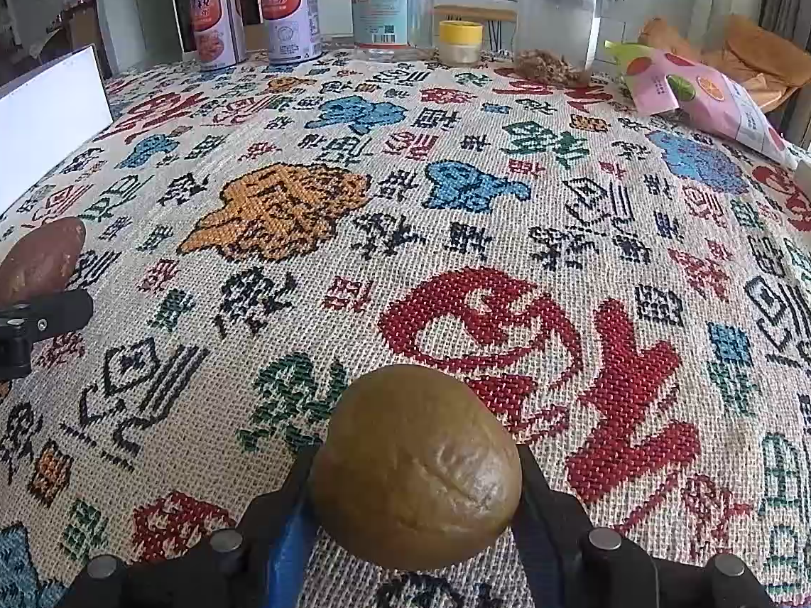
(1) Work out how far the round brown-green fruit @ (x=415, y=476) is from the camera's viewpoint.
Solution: 0.085 m
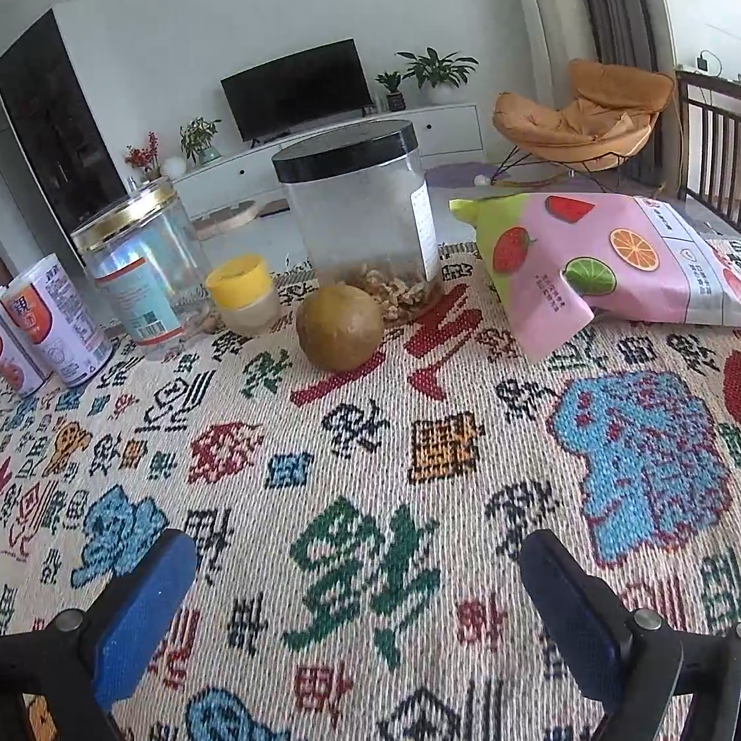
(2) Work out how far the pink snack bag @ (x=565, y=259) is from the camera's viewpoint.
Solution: 0.176 m
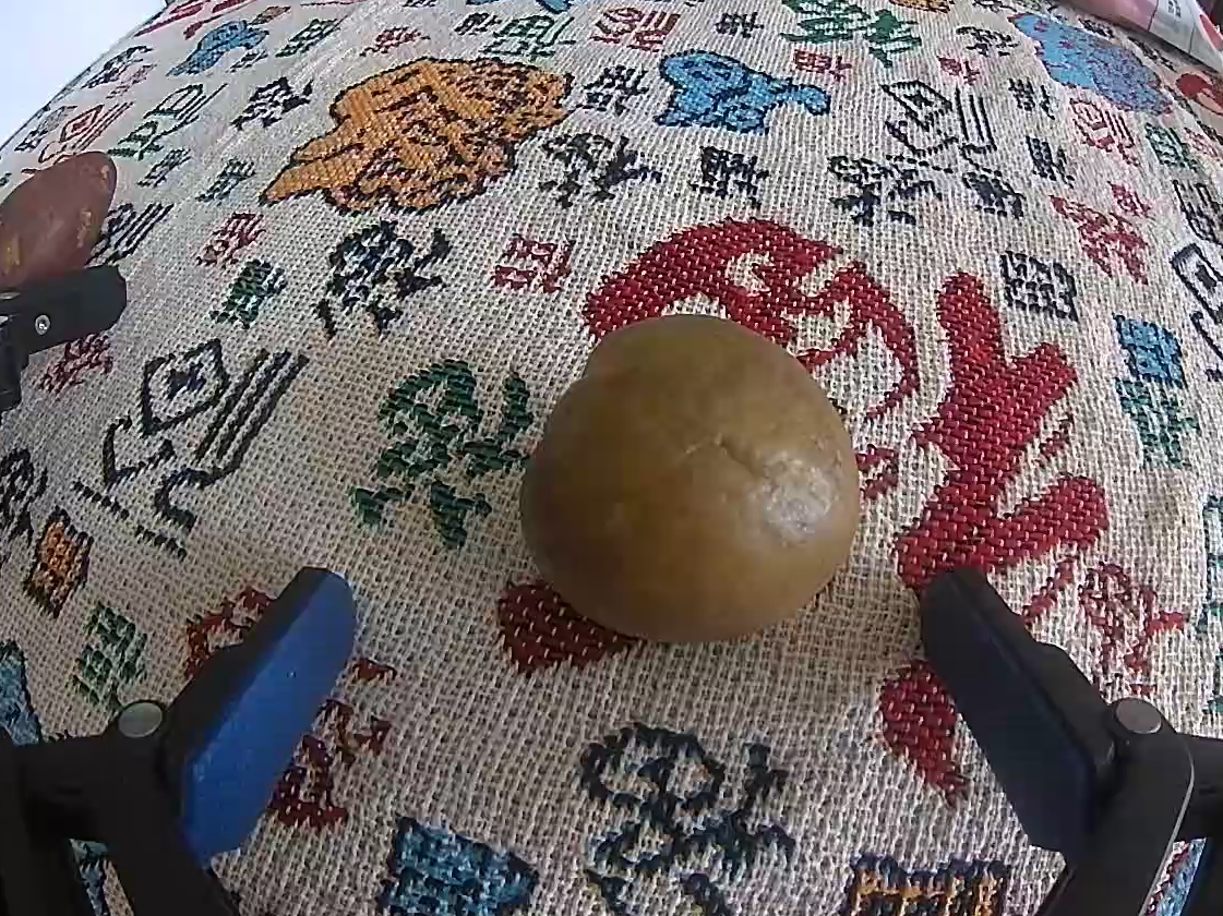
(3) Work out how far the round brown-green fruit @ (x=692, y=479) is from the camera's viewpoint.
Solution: 0.080 m
